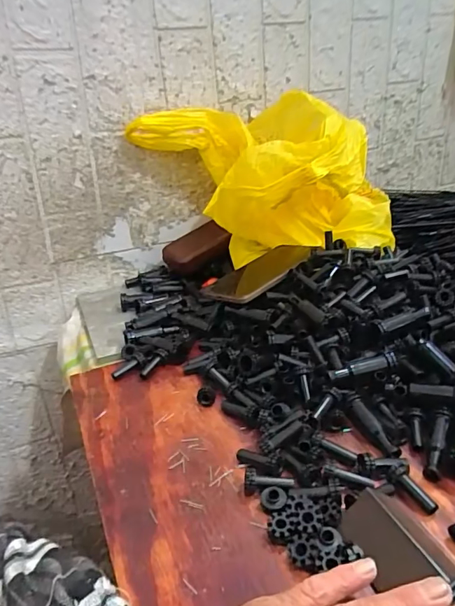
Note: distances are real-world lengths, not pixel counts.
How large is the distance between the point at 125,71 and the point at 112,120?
0.213ft

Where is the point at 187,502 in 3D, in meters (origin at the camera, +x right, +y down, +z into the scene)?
(-0.030, 0.150, 0.345)

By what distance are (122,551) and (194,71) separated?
1.943 ft

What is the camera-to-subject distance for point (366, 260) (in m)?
0.539

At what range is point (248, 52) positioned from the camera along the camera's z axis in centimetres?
64.1

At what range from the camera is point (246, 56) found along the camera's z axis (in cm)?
64.3

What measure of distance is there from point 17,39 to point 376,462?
2.052 ft

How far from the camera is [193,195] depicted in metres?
0.716

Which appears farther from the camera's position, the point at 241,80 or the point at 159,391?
the point at 241,80

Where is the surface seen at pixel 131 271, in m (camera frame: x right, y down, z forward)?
(-0.153, -0.051, 0.726)

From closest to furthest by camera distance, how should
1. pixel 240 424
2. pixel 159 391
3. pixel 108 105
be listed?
pixel 240 424 < pixel 159 391 < pixel 108 105

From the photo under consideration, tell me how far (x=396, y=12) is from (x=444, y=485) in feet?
2.272

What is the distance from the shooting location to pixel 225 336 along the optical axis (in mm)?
528

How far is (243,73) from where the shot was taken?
0.650 metres

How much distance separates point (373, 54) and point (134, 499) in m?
0.722

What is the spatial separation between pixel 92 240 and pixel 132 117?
7.31 inches

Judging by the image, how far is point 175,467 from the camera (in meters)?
0.374

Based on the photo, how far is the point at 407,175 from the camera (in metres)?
0.862

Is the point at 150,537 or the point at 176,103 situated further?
the point at 176,103

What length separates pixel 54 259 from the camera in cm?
67.7

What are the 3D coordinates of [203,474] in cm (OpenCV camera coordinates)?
(-1.9, 13.7, 36.5)

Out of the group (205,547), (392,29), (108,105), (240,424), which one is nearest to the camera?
(205,547)
